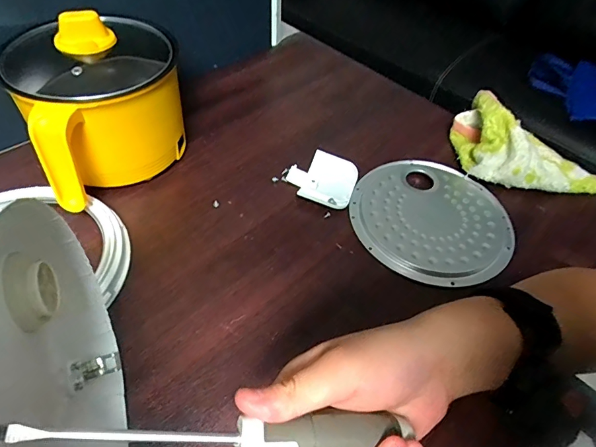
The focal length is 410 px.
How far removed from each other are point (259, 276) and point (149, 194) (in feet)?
0.56

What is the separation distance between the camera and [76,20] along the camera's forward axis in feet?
1.30

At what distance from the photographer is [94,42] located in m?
0.40

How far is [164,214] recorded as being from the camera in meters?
0.46

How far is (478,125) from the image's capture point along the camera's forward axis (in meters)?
0.54

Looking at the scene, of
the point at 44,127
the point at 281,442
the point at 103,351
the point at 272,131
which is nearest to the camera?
the point at 281,442

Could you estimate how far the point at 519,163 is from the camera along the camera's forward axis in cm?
49.4

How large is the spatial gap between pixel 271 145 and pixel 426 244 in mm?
236

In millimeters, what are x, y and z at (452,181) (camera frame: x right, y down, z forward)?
(194, -53, 519)

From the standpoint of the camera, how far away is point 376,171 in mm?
516

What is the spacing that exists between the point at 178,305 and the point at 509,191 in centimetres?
41.4

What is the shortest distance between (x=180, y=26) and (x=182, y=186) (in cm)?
29.6

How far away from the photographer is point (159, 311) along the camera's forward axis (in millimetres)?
381

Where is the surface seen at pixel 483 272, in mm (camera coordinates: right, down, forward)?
(190, 51, 424)

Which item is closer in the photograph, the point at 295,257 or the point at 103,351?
the point at 103,351

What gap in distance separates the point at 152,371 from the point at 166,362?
13mm

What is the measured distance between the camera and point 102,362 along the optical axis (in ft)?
1.05

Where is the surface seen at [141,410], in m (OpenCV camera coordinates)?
(-0.123, 0.146, 0.323)

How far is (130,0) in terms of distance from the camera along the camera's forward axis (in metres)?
0.60

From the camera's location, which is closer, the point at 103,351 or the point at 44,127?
the point at 103,351

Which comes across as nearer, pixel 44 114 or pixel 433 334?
pixel 433 334

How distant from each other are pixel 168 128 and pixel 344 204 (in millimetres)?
219

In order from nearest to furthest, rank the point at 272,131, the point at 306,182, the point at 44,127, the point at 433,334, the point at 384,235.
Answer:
the point at 433,334, the point at 44,127, the point at 384,235, the point at 306,182, the point at 272,131
